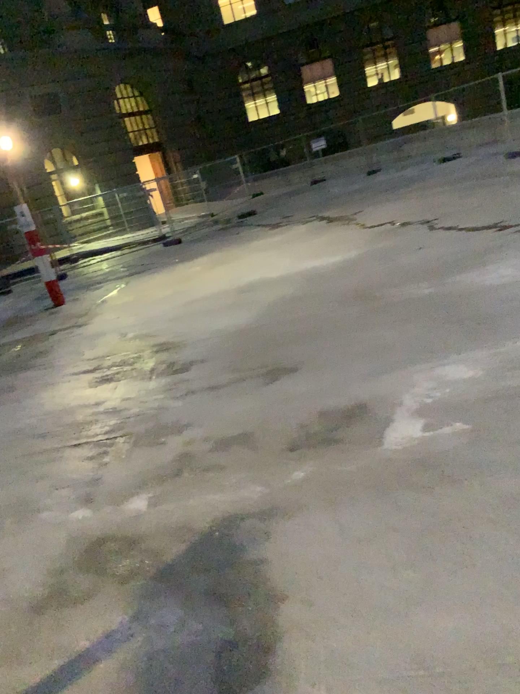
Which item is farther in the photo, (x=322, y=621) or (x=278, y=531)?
(x=278, y=531)

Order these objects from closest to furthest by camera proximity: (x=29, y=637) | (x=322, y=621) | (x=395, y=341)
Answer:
(x=322, y=621) → (x=29, y=637) → (x=395, y=341)

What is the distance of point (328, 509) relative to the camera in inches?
103

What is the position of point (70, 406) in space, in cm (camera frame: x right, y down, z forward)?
(-161, 57, 493)

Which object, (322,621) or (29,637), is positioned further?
(29,637)

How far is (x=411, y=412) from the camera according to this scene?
330 cm

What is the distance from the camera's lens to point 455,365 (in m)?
3.73

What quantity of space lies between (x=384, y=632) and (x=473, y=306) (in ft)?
11.1

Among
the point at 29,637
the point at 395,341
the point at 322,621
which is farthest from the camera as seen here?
the point at 395,341

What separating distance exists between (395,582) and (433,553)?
204mm

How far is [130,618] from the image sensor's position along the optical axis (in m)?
2.26

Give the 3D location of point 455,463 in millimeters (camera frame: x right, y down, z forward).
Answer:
(916, 578, 2691)

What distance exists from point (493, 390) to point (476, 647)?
5.89 ft

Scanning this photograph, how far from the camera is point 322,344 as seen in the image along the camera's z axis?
4.83m

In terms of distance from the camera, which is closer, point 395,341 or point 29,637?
point 29,637

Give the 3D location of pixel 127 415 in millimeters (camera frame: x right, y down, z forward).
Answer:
(-1008, 578, 4430)

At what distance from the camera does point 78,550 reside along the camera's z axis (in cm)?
281

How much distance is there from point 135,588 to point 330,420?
1522mm

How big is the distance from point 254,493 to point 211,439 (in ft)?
2.65

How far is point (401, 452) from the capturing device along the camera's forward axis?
2.91m

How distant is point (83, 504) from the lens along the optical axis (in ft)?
10.6

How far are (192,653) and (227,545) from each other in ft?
1.91

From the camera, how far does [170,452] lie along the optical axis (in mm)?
3602
